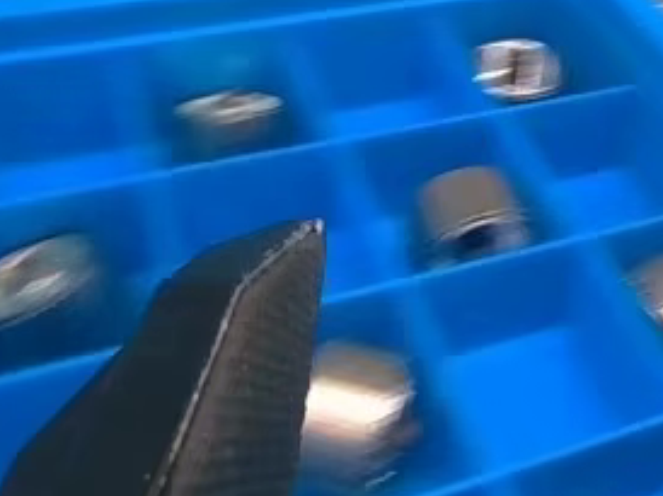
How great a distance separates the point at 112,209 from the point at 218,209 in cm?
2.8

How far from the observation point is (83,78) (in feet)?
0.98

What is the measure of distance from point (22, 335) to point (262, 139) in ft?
0.31

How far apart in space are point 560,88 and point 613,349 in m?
0.12

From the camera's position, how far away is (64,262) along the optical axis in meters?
0.26

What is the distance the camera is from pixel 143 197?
27.0 centimetres

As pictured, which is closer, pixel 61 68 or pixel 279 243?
pixel 279 243

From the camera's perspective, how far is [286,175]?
278 mm

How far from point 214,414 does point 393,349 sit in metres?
0.17

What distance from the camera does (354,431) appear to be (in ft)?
0.70

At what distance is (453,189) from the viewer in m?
0.27

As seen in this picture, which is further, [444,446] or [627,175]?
[627,175]

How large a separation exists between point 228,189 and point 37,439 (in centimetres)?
20.6

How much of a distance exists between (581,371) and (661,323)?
0.03 metres

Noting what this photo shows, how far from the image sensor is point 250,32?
0.31 m

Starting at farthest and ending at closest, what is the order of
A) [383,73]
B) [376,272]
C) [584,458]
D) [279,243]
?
[383,73], [376,272], [584,458], [279,243]

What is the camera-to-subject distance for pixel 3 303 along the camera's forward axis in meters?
0.25

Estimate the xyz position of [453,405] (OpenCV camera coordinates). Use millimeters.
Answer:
(28, 36, 220)

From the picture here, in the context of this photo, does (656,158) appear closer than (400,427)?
No

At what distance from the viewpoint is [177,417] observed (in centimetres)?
7.0

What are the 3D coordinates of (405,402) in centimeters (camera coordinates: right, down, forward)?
(1.7, 3.5, 22.0)

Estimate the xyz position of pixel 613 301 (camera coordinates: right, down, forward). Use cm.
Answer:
(7.2, 1.4, 23.7)

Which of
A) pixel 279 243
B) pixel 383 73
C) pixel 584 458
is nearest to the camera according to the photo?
pixel 279 243
